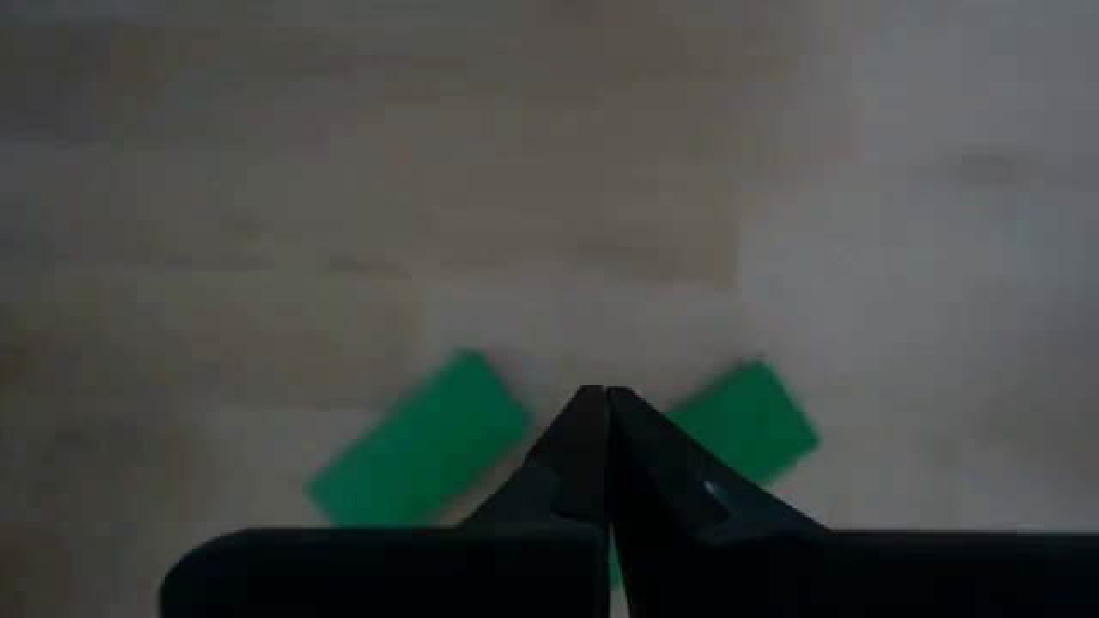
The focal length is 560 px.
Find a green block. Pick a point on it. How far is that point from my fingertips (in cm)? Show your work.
Where the fingertips would meet: at (607, 406), depth ≈ 10.9 cm
Green block: at (455, 423), depth ≈ 17.2 cm
Ahead = object depth - fingertip depth = 17.2 - 10.9 = 6.3 cm
Right of the fingertips ≈ -4.0 cm
Down from the fingertips ≈ 1.6 cm
Straight-line distance = √(ahead² + right² + down²) = √(6.3² + (-4.0)² + 1.6²) = 7.6 cm
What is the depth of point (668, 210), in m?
0.181
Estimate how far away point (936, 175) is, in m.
0.177
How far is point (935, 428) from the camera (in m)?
0.164
